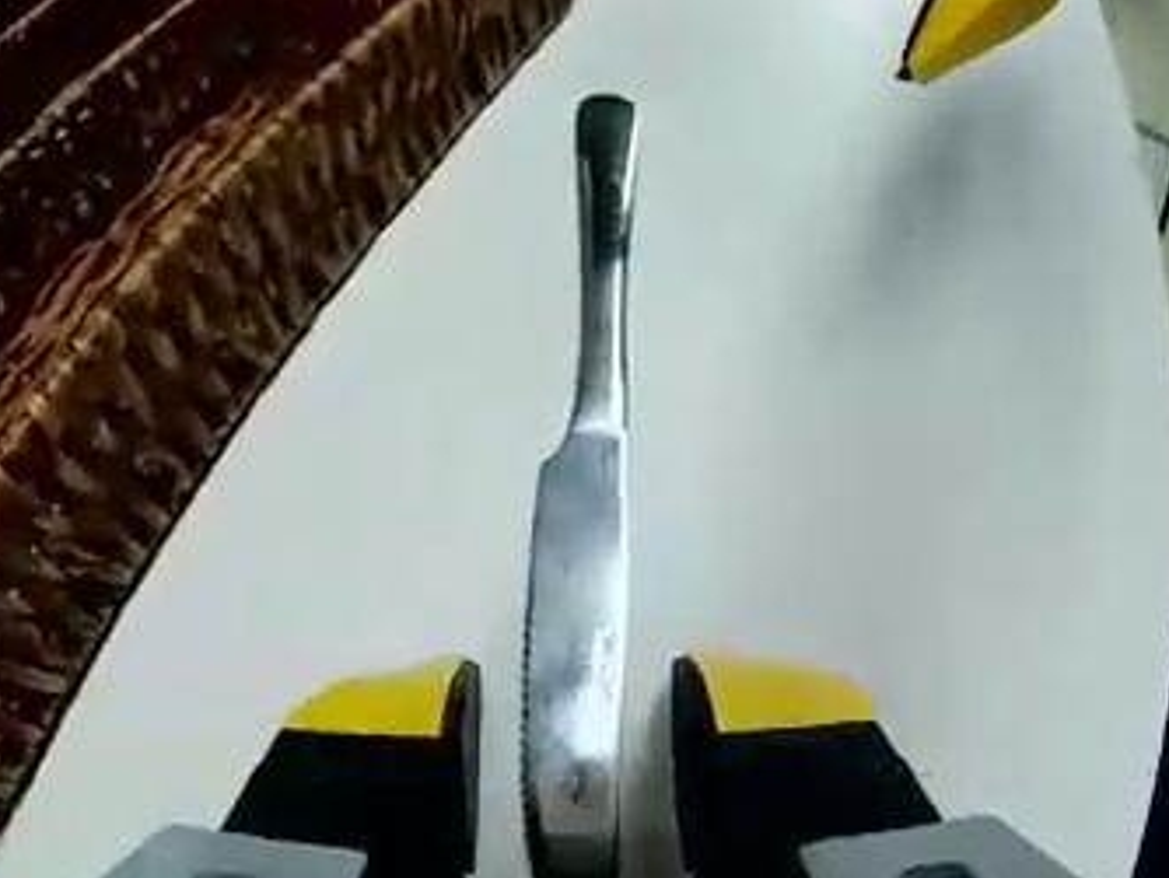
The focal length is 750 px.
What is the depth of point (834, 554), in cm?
14.5
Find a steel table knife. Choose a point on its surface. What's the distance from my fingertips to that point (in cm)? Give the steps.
Where the fingertips would meet: pixel (530, 637), depth ~ 12.4 cm
Steel table knife: pixel (575, 589), depth ~ 14.2 cm
Forward = object depth - fingertip depth = 14.2 - 12.4 = 1.8 cm
Right of the fingertips ~ 0.9 cm
Down from the fingertips ~ -0.3 cm
Straight-line distance = sqrt(forward**2 + right**2 + down**2) = sqrt(1.8**2 + 0.9**2 + (-0.3)**2) = 2.0 cm
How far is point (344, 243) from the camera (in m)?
0.18
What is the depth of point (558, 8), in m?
0.25
